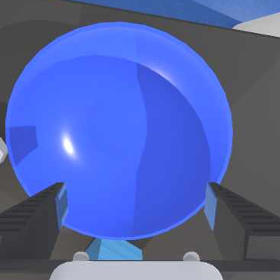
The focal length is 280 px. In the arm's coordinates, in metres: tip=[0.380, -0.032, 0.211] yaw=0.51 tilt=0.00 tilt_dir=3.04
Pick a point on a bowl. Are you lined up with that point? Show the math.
Bowl: at (120, 129)
Going straight down, the gripper lands at: (136, 129)
Offset right in the image ≈ -0.016 m
Offset up in the image ≈ 0.000 m
Image right, in the arm's axes = (cos(yaw), sin(yaw)) = (cos(0.51), sin(0.51)) = (0.873, 0.488)
Image up, in the arm's axes = (-sin(yaw), cos(yaw)) = (-0.488, 0.873)
Move = offset right × image right + offset up × image up = -0.016 × (0.873, 0.488) + 0.000 × (-0.488, 0.873) = (-0.014, -0.008) m
Goal = tip + move = (0.380, -0.032) + (-0.014, -0.008) = (0.366, -0.040) m
Distance to move = √((-0.014)² + (-0.008)²) = 0.016 m
Lined up (within 0.02 m)? 0.016 < 0.02, so yes
